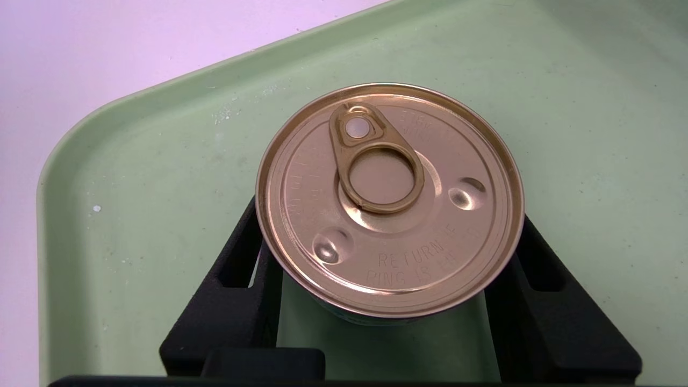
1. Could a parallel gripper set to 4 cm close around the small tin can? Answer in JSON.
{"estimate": false}
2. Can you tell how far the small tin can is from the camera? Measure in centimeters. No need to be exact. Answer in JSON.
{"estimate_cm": 9}
